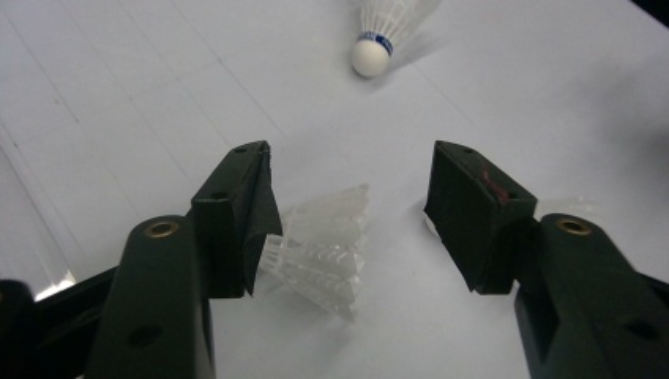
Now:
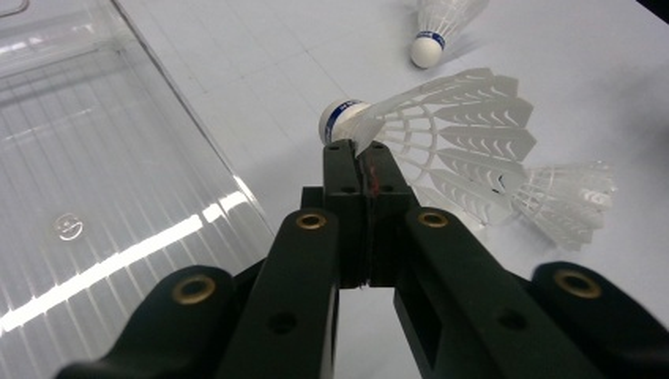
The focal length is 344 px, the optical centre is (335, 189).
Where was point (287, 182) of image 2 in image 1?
hidden
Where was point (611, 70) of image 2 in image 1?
[590, 70]
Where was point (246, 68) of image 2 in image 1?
[137, 87]
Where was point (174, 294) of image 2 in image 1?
on the gripper
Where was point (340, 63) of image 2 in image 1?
[262, 75]
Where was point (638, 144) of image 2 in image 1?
[623, 158]
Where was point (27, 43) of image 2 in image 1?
out of view
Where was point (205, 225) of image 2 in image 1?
hidden
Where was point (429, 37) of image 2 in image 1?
[372, 39]
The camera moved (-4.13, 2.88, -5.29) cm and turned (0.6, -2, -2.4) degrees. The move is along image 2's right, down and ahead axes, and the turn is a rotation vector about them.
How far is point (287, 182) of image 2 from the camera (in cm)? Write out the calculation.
In image 1: hidden, so can't triangulate
Depth by eye ≈ 22.9 cm
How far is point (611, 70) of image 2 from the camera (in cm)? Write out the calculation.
In image 1: (590, 70)
Lens distortion: small
With the camera's turn undone = (590, 70) rotated by (-0.6, 2, 2.4) degrees = (613, 82)
Shift in y = 82 - 70 = 12 px
Pixels from centre = 82 - 189 = -107 px
Depth = (focal length × move down - pixels from centre × move ahead) / shift = (344 × 2.88 - (-107) × (-5.29)) / 12 = (990.72 - 566.03) / 12 = 424.69 / 12 = 35.4 cm
